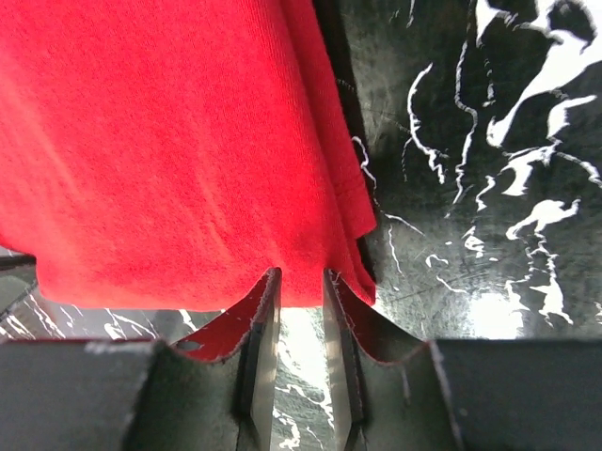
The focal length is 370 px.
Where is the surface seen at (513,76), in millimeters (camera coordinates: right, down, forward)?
(62, -45, 108)

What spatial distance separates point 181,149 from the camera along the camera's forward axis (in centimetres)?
15.3

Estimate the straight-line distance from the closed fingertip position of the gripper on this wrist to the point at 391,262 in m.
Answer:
0.042

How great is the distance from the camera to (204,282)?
19.2 cm

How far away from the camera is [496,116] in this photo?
0.115 m

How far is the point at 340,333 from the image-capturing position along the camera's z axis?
94 mm

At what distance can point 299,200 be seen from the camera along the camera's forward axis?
0.467ft

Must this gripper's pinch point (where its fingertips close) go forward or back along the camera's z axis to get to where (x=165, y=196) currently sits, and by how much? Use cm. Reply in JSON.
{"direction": "forward", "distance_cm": 2.2}

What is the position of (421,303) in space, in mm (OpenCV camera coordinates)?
(53, 34, 168)

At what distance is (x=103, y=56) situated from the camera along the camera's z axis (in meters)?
0.143

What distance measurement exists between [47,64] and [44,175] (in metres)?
0.064

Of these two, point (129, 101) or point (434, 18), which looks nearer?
point (434, 18)

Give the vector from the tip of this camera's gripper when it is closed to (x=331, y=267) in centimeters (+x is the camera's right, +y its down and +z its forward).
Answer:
(1.3, -0.4, 0.4)

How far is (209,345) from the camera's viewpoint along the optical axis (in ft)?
0.247

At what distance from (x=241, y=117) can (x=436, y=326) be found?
0.127m

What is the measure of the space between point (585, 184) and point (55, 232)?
259 mm

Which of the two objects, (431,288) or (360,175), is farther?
(431,288)

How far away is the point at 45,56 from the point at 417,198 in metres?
0.163

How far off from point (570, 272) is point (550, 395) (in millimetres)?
129

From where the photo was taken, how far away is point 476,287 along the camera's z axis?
6.03 inches

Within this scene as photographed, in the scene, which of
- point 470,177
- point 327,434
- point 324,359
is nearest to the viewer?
point 470,177

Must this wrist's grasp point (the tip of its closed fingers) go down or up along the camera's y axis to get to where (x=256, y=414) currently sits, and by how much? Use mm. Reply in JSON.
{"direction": "down", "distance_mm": 26}

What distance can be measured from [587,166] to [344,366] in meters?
0.098

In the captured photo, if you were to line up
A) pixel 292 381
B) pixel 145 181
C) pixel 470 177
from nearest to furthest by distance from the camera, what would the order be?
pixel 470 177 → pixel 145 181 → pixel 292 381

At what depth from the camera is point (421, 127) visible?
0.411ft

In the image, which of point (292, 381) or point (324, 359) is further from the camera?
point (292, 381)

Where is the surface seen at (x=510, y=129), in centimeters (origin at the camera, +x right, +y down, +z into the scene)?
(6.5, -3.2, 11.6)
